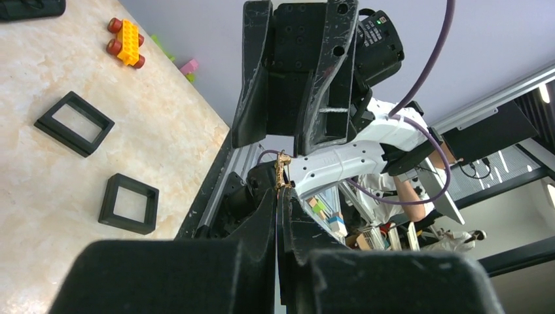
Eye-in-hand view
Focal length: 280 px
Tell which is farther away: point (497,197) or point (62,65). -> point (497,197)
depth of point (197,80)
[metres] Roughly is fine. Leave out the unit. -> 0.78
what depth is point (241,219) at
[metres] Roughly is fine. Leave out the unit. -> 0.56
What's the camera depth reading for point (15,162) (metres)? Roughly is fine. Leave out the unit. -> 0.31
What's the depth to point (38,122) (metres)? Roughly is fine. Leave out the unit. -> 0.34
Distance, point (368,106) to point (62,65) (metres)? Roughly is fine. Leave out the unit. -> 0.46
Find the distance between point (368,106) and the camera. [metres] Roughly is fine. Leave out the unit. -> 0.40
